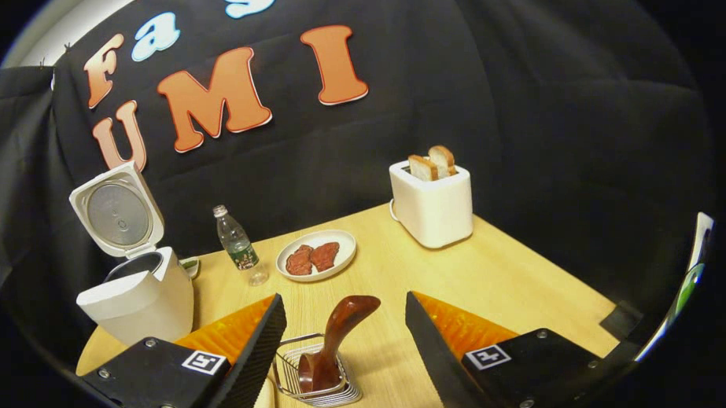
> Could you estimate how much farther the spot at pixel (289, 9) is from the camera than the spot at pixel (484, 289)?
0.216 m behind.
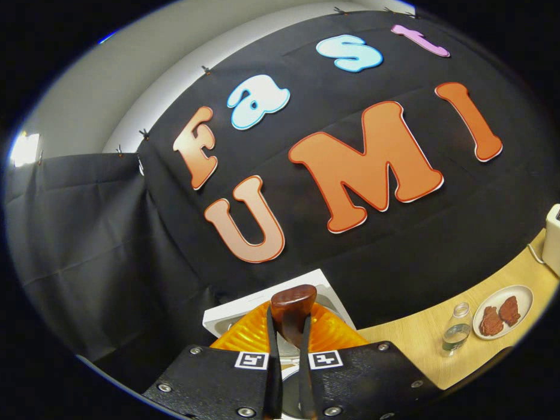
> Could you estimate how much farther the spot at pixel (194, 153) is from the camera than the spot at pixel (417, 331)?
0.395 m behind.
